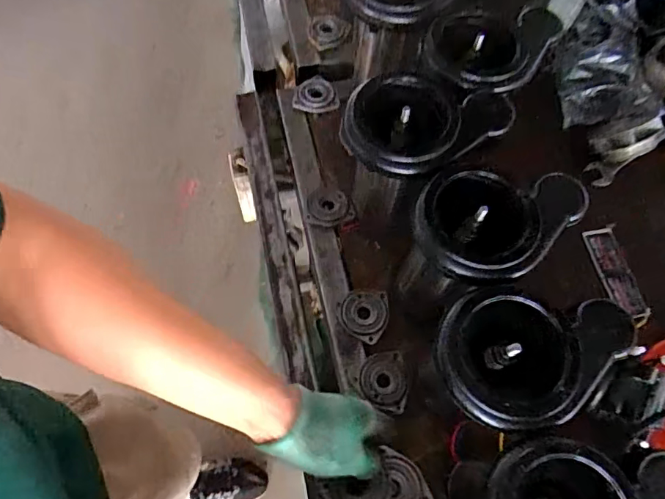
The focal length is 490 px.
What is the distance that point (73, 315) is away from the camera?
358 millimetres

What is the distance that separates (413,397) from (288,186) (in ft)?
1.385

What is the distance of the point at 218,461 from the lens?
3.915 feet

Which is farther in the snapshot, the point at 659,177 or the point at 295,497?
the point at 295,497

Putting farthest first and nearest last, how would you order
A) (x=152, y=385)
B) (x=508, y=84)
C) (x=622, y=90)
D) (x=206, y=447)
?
1. (x=206, y=447)
2. (x=622, y=90)
3. (x=508, y=84)
4. (x=152, y=385)

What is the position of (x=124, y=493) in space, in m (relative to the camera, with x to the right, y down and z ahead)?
(-0.217, 0.254, 0.506)

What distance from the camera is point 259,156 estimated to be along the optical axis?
2.197 ft

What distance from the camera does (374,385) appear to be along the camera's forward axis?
1.812ft

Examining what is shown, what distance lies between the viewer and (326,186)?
66.0 centimetres

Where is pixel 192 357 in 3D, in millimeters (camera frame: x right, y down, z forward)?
(-113, 87, 392)

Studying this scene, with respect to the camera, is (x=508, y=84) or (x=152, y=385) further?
(x=508, y=84)

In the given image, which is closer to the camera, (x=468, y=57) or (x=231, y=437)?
(x=468, y=57)

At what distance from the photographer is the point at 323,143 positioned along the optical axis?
691mm

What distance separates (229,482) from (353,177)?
0.887m

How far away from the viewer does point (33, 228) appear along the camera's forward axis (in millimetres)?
342

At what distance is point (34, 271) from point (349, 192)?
1.296ft

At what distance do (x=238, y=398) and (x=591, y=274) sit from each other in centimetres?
49.0

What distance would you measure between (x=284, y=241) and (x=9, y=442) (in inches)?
15.05

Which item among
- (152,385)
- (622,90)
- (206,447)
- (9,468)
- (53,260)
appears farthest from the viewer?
(206,447)

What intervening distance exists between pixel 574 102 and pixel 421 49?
27.0 cm

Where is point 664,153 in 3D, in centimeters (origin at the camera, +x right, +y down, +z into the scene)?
(47.0, -13.7, 68.7)

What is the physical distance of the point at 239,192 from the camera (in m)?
0.879

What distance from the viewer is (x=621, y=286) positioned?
623 mm
